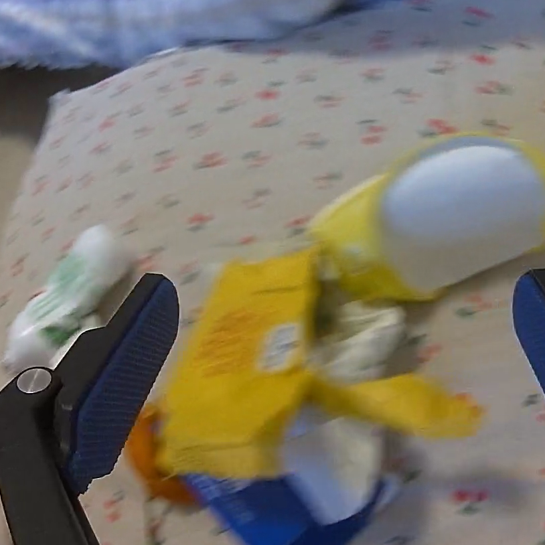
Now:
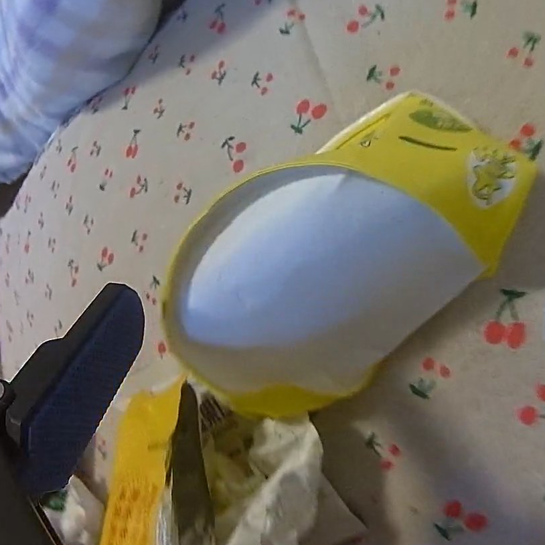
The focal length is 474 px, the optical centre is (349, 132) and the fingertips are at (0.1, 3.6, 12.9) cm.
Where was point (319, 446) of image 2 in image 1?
[403, 321]
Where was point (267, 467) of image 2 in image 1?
[351, 329]
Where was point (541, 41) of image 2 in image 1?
out of view
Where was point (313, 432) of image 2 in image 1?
[401, 311]
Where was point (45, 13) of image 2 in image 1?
out of view
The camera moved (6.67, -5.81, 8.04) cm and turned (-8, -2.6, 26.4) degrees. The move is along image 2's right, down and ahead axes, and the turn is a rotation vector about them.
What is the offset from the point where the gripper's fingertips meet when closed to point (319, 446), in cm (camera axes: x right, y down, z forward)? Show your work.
Same point in image 1: (403, 321)
Lens distortion: too large to triangulate
Depth by eye ~ 12.3 cm
Right of the camera ~ -0.9 cm
Down from the camera ~ 9.7 cm
From the fingertips = (right, down, depth) - fingertips = (-0.9, 9.7, 12.3) - (0.1, 3.6, 12.9) = (-1.0, 6.1, -0.6) cm
Is that point where the fingertips would close? no
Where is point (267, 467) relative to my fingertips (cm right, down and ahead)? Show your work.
Same point in image 1: (351, 329)
Lens distortion: too large to triangulate
Depth by eye ~ 12.1 cm
Right of the camera ~ -2.6 cm
Down from the camera ~ 10.6 cm
From the fingertips = (right, down, depth) - fingertips = (-2.6, 10.6, 12.1) - (0.1, 3.6, 12.9) = (-2.7, 7.0, -0.8) cm
Is that point where the fingertips would close? no
